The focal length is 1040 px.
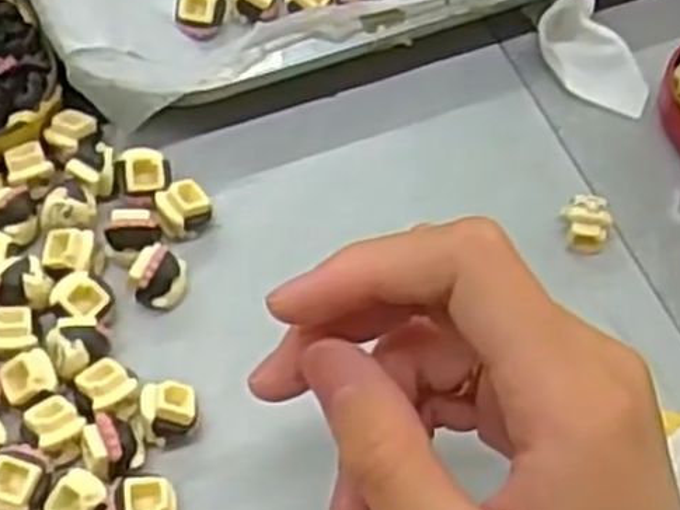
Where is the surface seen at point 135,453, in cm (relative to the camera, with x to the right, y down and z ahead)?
(-5.3, 5.2, 27.5)

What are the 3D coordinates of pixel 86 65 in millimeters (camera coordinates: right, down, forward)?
(-77, -58, 323)

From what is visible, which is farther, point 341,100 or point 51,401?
point 341,100

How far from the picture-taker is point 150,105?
1.039 ft

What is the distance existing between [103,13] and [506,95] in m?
0.133

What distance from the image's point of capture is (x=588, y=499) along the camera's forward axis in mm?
192

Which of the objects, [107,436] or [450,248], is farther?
[107,436]

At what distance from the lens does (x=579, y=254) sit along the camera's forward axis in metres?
0.316

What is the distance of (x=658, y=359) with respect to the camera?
0.294 m

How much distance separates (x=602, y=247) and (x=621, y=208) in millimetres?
17

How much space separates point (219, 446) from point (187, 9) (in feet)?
0.494

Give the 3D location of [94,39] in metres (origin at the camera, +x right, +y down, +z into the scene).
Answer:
(-0.075, -0.066, 0.325)

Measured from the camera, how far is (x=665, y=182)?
0.329 meters

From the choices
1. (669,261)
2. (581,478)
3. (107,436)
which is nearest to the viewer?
(581,478)

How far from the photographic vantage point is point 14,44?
33.6 centimetres

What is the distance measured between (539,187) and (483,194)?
0.061 ft

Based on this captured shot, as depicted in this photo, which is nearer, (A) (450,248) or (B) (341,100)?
(A) (450,248)

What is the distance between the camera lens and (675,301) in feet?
1.008

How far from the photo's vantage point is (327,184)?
331 mm

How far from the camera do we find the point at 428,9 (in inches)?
13.21

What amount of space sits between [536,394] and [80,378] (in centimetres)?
13.8

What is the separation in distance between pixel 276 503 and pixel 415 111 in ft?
0.456

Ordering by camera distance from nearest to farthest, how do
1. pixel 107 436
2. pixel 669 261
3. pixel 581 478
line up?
pixel 581 478 < pixel 107 436 < pixel 669 261
